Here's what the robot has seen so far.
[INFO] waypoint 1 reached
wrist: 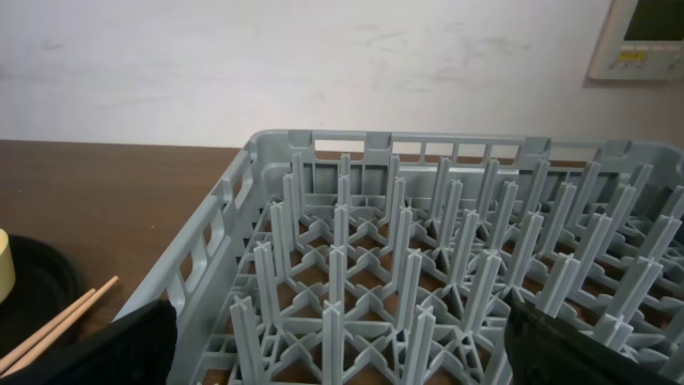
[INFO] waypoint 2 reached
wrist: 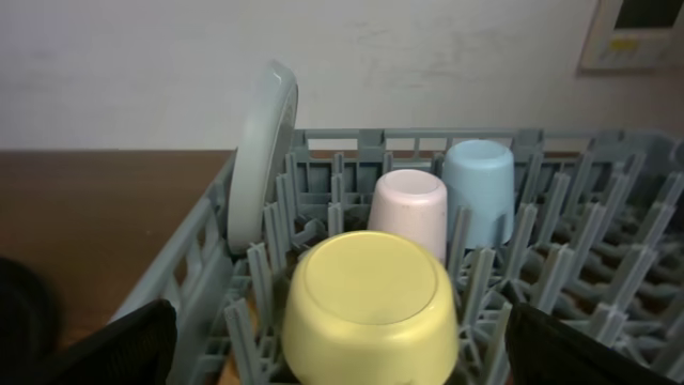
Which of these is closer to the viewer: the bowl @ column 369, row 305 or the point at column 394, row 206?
the bowl @ column 369, row 305
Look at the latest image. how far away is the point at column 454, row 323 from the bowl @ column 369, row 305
5.6 centimetres
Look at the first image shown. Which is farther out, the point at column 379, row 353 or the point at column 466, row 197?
the point at column 466, row 197
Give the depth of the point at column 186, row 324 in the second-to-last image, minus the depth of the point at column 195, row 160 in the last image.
-37.3 centimetres
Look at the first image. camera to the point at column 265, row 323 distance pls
27.2 centimetres
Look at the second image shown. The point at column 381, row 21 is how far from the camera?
52.6 centimetres
